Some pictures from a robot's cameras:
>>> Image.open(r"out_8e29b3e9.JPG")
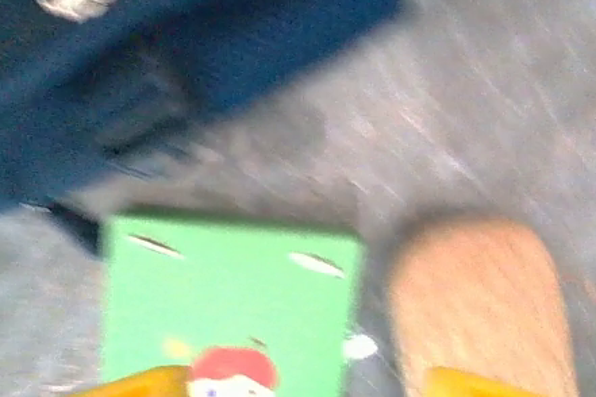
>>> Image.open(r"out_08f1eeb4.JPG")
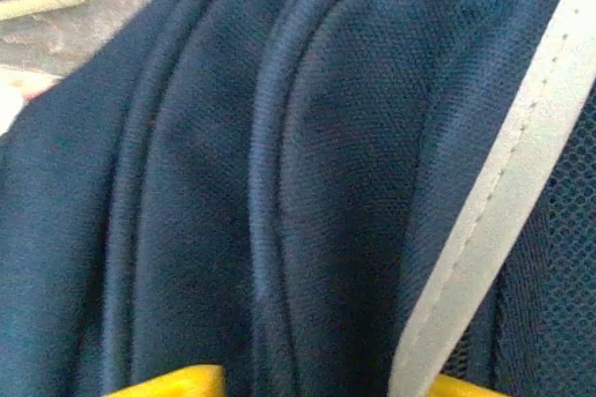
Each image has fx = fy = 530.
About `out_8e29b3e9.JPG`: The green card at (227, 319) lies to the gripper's left.
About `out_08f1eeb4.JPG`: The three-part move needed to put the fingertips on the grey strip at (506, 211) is 1.1 in to the right, 1.5 in up and 0.2 in back.
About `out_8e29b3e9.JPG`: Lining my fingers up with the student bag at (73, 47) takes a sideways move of 2.7 in to the left.
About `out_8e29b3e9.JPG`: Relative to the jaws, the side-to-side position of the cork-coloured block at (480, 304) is 2.3 in to the right.
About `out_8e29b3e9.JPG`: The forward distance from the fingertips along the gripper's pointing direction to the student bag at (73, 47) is 3.4 in.
